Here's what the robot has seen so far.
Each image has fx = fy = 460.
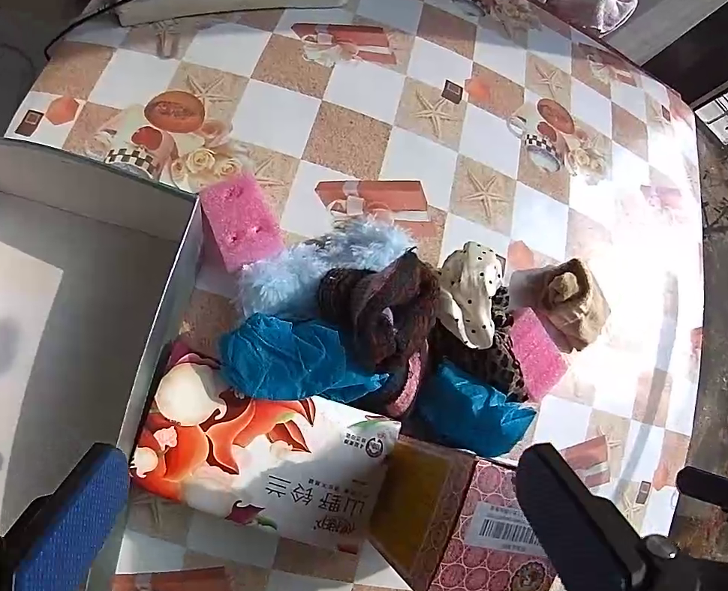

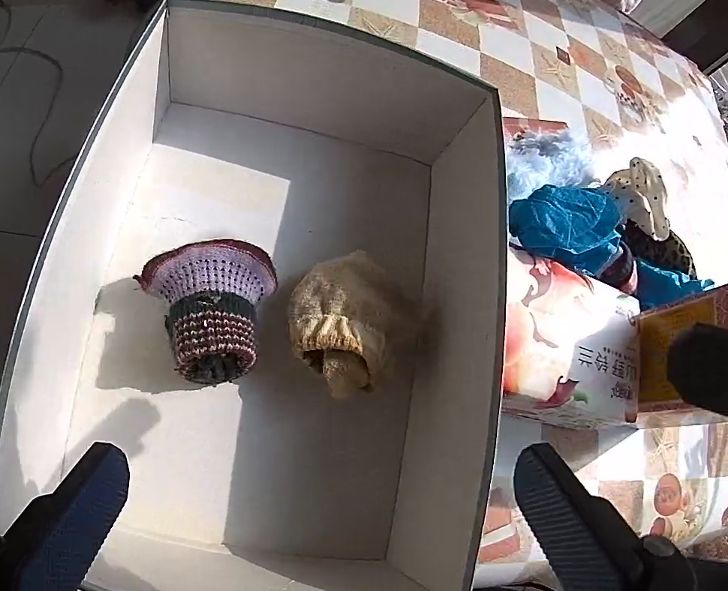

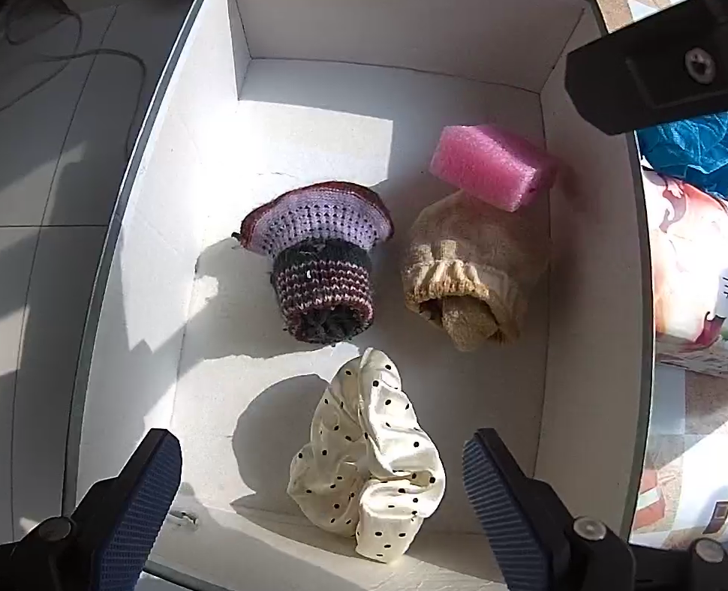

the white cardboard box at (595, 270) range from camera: 198 millimetres
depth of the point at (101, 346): 147 millimetres
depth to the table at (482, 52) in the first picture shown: 450 millimetres
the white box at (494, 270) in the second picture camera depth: 222 millimetres
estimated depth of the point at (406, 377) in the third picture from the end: 297 millimetres
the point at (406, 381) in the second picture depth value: 288 millimetres
